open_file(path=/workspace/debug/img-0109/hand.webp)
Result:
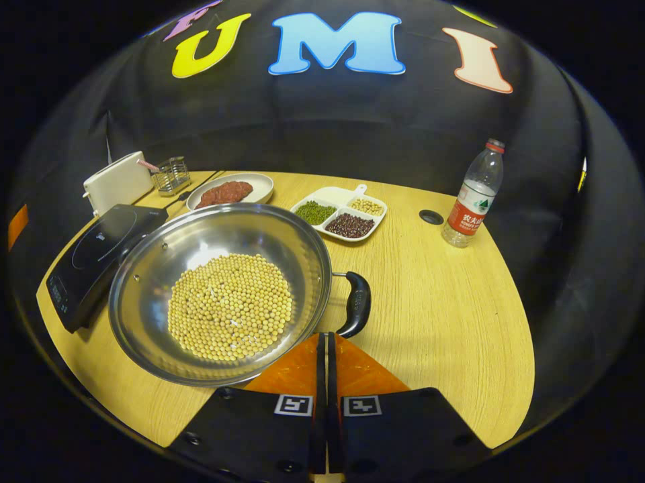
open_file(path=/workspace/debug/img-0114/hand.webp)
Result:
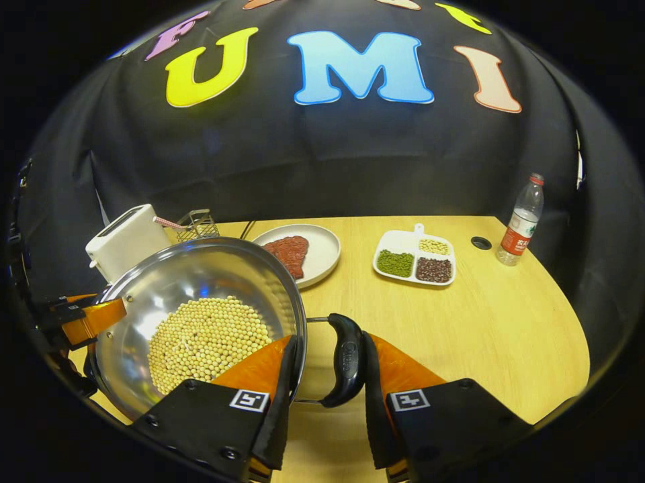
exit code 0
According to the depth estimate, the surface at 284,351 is 11.5 cm from the camera.
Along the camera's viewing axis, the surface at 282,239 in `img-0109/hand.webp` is 28.6 cm out.
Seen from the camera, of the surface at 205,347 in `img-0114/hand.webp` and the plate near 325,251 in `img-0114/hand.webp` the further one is the plate near 325,251 in `img-0114/hand.webp`.
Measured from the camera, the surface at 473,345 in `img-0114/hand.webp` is 22.5 cm away.
